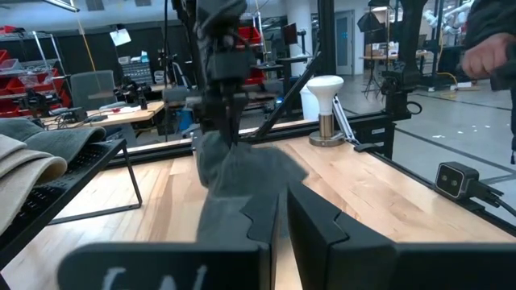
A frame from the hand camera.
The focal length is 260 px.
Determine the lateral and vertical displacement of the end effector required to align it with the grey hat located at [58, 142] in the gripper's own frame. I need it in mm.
It's 282 mm to the left and 56 mm down in the gripper's frame.

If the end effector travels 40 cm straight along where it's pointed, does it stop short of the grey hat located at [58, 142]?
No.

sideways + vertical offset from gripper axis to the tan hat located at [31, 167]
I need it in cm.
Aligning the claw with the tan hat located at [31, 167] in the end effector's frame takes 19.8 cm to the left and 3.2 cm down.

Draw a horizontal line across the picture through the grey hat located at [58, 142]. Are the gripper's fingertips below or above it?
In the picture, the gripper's fingertips are below the grey hat located at [58, 142].

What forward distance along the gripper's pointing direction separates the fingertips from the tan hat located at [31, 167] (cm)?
About 9.6 cm, forward only.

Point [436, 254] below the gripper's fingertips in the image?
Yes.

